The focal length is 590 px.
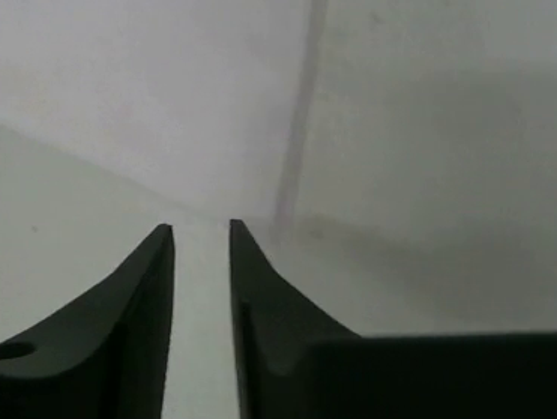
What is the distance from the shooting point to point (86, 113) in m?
0.242

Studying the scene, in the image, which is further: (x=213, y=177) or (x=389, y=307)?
(x=213, y=177)

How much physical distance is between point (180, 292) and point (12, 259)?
12.6cm

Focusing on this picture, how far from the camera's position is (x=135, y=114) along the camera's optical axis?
224 millimetres

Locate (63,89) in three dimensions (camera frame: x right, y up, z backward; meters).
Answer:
(-0.094, 0.052, -0.248)

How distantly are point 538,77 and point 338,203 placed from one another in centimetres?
6.5

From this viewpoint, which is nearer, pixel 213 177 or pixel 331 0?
pixel 331 0

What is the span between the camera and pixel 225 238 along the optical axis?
21.0 cm

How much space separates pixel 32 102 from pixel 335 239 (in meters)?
0.166

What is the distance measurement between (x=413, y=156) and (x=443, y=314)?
1.73 inches

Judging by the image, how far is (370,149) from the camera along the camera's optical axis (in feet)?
0.560

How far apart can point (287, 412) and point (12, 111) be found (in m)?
0.274

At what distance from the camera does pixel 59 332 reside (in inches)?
3.19

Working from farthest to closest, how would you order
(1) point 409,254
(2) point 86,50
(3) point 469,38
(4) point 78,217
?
(4) point 78,217 > (2) point 86,50 > (1) point 409,254 > (3) point 469,38

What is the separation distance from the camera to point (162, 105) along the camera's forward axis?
0.214 metres

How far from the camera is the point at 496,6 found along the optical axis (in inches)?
5.63

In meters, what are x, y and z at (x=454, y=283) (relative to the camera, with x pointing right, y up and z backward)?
(0.047, -0.019, -0.165)

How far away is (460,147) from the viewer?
0.512ft

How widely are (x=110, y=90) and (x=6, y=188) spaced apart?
0.103m

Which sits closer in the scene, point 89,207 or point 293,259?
point 293,259

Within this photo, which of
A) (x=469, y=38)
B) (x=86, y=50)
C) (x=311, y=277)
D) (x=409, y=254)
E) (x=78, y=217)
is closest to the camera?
(x=469, y=38)

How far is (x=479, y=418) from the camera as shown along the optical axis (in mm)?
33

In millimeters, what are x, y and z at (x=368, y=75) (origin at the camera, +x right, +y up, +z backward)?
(25, 37, -166)
